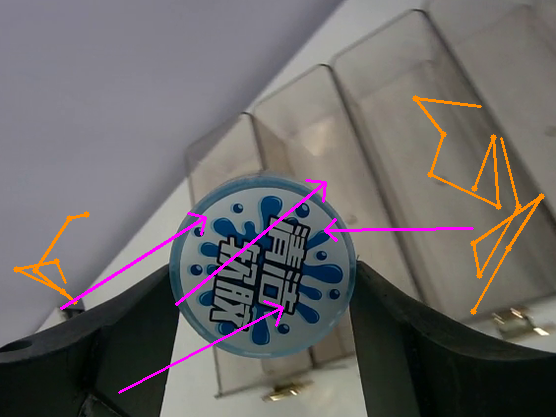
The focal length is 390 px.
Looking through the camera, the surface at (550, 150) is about twenty-seven centimetres away.
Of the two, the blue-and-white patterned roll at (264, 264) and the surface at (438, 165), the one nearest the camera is the blue-and-white patterned roll at (264, 264).
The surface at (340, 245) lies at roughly thirteen centimetres from the camera.
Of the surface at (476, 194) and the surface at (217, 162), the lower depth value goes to the surface at (476, 194).
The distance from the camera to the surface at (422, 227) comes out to thirty centimetres.
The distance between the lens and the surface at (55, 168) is thirty-nine centimetres.
